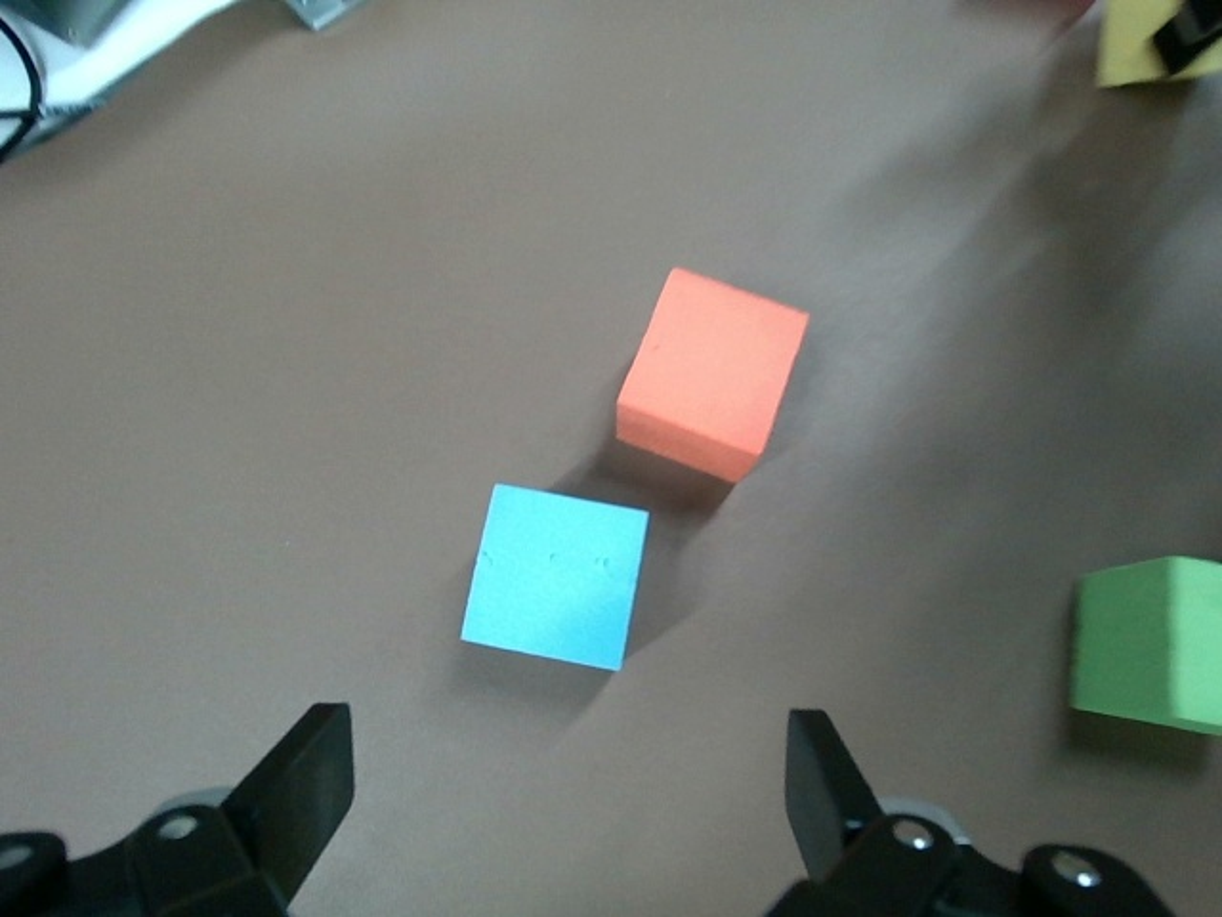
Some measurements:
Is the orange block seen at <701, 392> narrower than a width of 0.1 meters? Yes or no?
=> Yes.
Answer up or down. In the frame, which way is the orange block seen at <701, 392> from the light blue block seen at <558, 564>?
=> Up.
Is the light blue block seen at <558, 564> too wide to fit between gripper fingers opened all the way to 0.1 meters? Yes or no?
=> No.
